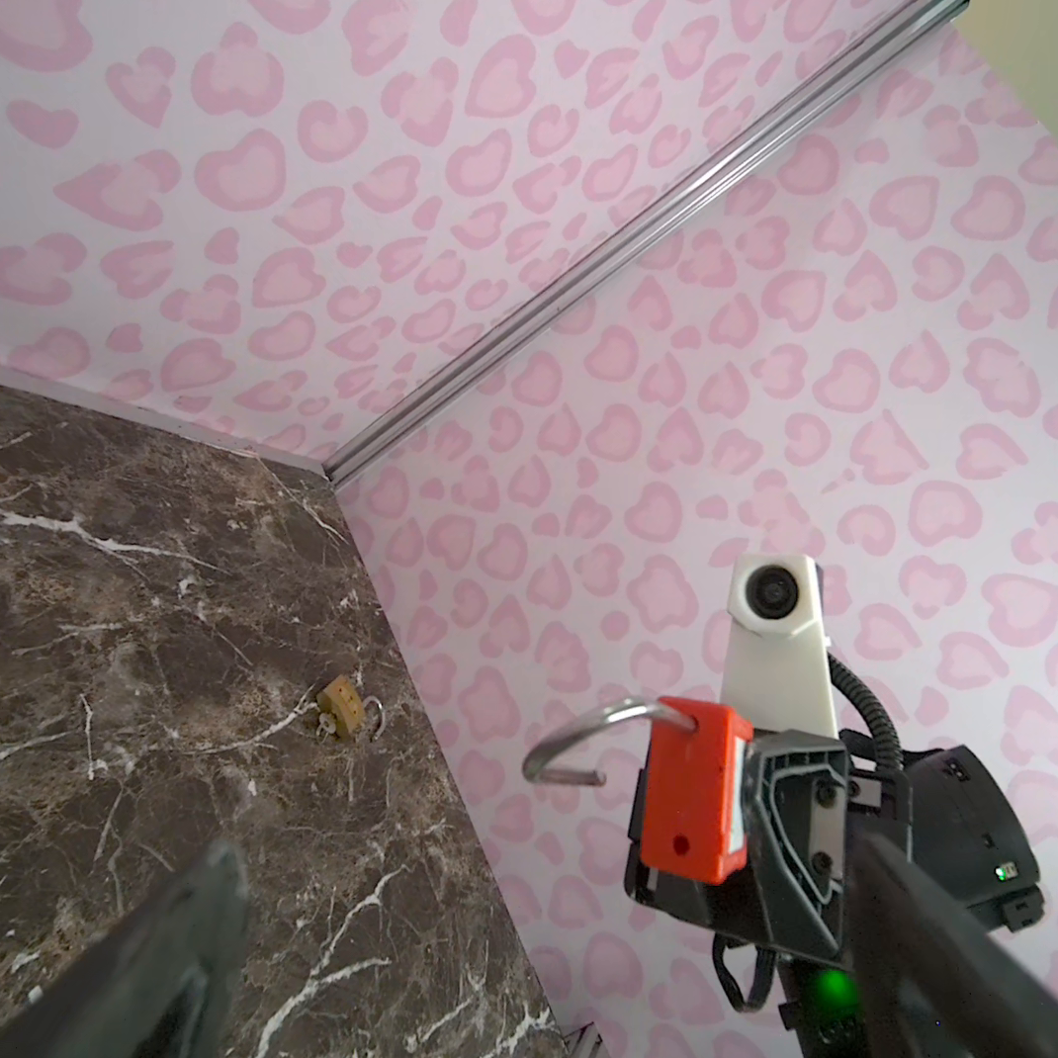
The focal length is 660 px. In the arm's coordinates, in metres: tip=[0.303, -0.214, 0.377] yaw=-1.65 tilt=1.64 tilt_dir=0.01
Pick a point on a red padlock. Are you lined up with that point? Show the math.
Red padlock: pixel (693, 786)
Spot straight below the gripper: left of the image
Offset right in the image ≈ 0.058 m
Offset up in the image ≈ 0.063 m
Image right, in the arm's axes = (cos(yaw), sin(yaw)) = (cos(-1.65), sin(-1.65)) = (-0.079, -0.997)
Image up, in the arm's axes = (-sin(yaw), cos(yaw)) = (0.997, -0.079)
Move = offset right · image right + offset up · image up = 0.058 · (-0.079, -0.997) + 0.063 · (0.997, -0.079) = (0.058, -0.063) m
Target = tip + move = (0.303, -0.214) + (0.058, -0.063) = (0.361, -0.277) m
Length of the move = √(0.058² + (-0.063)²) = 0.086 m
Lined up (within 0.02 m)? 0.086 ≥ 0.02, so no
